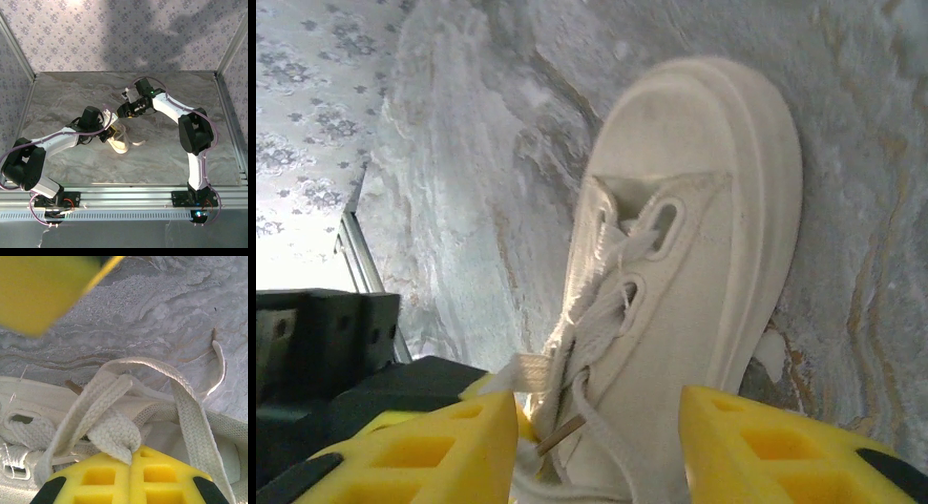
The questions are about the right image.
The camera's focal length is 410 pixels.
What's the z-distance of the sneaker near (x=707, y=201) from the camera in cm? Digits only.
14.1
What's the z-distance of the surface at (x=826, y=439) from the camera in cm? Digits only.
6.6
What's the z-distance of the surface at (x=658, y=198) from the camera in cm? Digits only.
14.9
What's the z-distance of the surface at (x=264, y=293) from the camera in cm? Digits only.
12.7
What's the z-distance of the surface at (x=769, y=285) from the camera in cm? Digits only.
15.9
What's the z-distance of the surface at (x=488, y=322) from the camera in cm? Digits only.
33.0
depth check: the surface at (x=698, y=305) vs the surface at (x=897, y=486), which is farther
surface at (x=698, y=305)
